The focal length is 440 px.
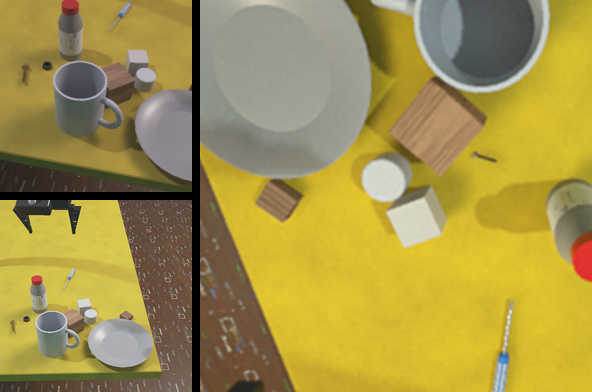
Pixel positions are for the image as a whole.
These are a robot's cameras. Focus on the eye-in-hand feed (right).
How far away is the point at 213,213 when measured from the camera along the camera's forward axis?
1193 mm

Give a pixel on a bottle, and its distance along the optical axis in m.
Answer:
[584,229], 0.265 m

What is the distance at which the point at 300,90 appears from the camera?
380mm

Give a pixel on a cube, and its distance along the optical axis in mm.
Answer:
[439,124], 314 mm

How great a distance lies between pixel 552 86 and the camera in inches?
13.06

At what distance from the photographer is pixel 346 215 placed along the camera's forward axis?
1.347ft

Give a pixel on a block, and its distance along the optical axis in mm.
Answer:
(416, 216), 356 mm

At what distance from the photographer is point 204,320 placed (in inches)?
51.79

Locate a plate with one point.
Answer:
[262,60]

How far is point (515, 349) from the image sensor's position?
413 mm

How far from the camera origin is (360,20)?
0.355m

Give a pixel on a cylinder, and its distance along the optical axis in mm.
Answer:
[386, 176], 360 mm

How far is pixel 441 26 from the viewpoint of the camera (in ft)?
1.104

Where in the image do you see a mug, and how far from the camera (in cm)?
(476, 17), 32.8 cm
